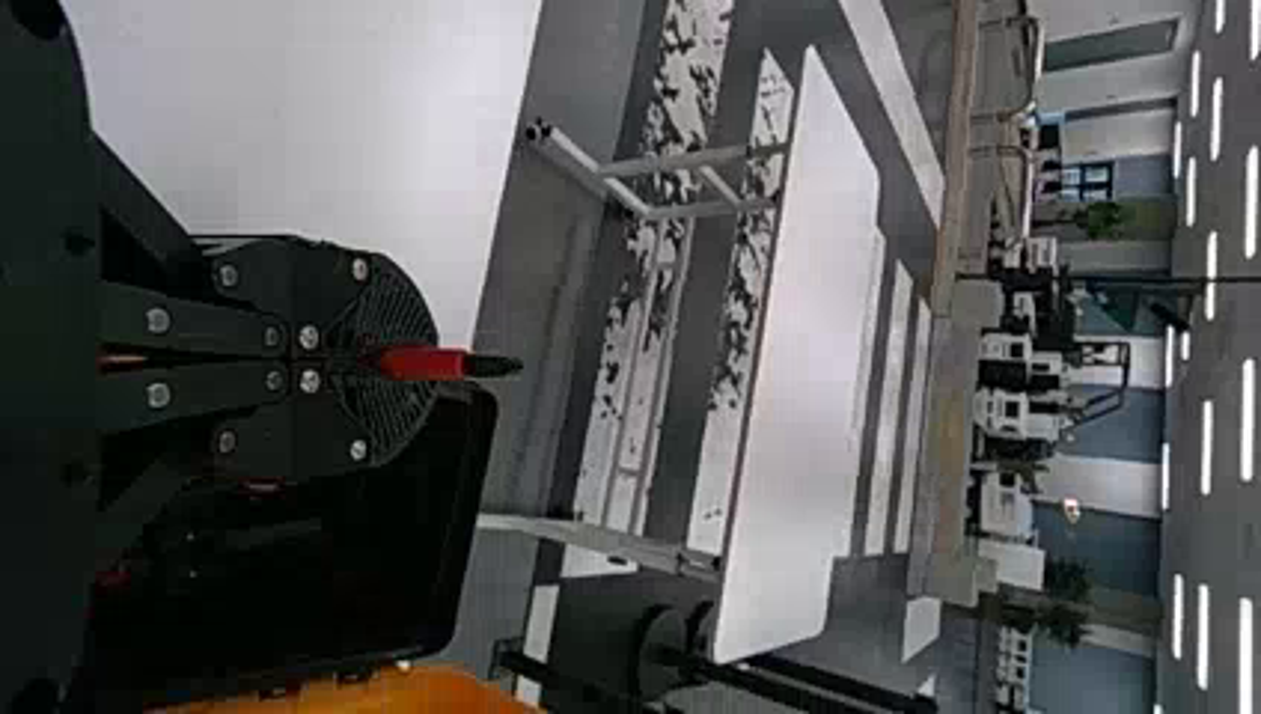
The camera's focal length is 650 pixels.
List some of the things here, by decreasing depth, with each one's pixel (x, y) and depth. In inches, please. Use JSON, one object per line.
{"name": "green potted plant", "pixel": [1101, 221], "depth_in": 338.9}
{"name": "white folding table", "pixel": [771, 572], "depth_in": 49.8}
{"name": "white folding table", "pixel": [382, 126], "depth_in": 20.7}
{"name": "black plastic bin", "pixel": [355, 572], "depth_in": 17.7}

